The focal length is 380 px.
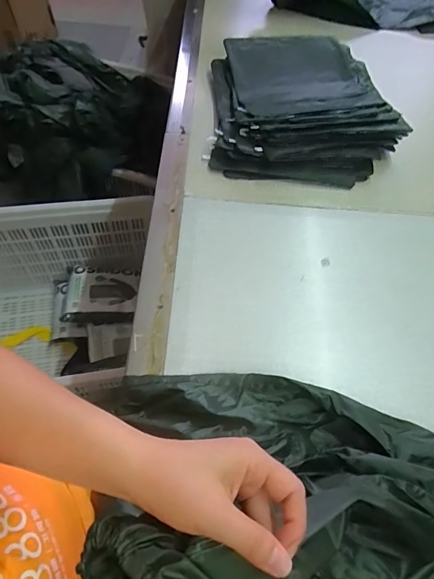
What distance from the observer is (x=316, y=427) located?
46.7cm

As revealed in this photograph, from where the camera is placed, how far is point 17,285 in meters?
1.36

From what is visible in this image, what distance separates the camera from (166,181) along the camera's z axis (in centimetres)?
67.4

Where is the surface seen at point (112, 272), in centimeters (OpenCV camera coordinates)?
(-37.5, -6.2, 135.9)

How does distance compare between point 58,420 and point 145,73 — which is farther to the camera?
point 145,73

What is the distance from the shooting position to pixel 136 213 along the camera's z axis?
1229 millimetres

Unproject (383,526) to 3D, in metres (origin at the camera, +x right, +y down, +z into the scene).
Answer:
(0.180, 0.257, 0.410)

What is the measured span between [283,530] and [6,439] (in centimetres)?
19.7

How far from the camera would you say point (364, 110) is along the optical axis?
706 millimetres

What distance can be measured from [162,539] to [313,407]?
287 mm

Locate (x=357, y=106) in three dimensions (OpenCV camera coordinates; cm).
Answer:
(26.8, -34.9, 72.1)

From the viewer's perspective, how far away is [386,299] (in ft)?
1.92

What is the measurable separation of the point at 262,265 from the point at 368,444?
0.29 metres

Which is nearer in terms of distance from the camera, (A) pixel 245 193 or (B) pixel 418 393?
(B) pixel 418 393

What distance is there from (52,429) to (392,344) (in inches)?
18.39

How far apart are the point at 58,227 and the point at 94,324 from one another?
13.26 inches

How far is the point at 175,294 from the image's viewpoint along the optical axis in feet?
1.82

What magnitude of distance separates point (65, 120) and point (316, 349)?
105.9 centimetres

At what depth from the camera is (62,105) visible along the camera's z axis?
3.882 ft

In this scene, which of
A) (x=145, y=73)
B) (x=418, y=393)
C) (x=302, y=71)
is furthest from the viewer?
(x=145, y=73)

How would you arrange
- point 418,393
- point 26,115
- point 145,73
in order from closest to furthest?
point 418,393 → point 26,115 → point 145,73

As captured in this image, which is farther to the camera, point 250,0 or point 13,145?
point 13,145

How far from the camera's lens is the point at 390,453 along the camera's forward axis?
423mm
